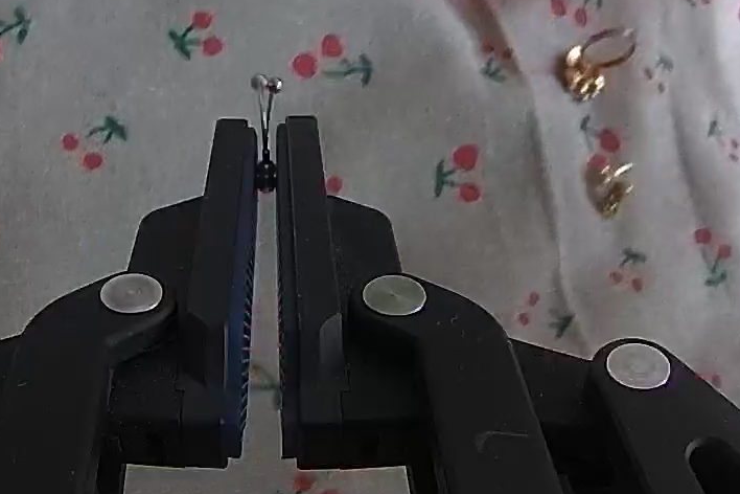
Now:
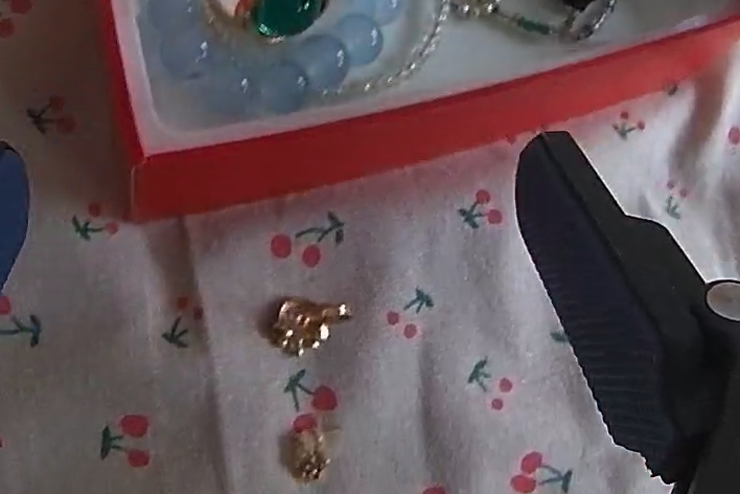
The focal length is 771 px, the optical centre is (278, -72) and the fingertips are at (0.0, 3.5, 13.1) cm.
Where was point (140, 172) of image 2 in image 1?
out of view
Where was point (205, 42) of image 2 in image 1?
out of view
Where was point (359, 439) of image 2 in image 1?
[641, 181]
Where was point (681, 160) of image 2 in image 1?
out of view
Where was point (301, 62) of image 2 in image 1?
out of view
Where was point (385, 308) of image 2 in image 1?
[641, 65]
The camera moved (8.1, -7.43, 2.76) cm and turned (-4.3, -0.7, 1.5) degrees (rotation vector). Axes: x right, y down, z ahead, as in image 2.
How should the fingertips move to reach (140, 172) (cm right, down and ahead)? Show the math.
In image 1: out of view, so can't triangulate
Depth ≈ 13.7 cm
Right of the camera ≈ -2.6 cm
Down from the camera ≈ 4.5 cm
From the fingertips = (right, down, depth) - fingertips = (-2.6, 4.5, 13.7) - (0.0, 3.5, 13.1) = (-2.6, 1.0, 0.6) cm
Between the fingers? maybe
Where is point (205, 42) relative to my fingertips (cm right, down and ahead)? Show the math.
In image 1: out of view, so can't triangulate
Depth ≈ 16.1 cm
Right of the camera = (x - centre x) * depth / focal length = (205 - 278) * 16.1 / 771 = -1.5 cm
Down from the camera = (y - centre y) * depth / focal length = (42 - (-72)) * 16.1 / 771 = 2.4 cm
From the fingertips = (right, down, depth) - fingertips = (-1.5, 2.4, 16.1) - (0.0, 3.5, 13.1) = (-1.5, -1.1, 3.0) cm
Between the fingers? no
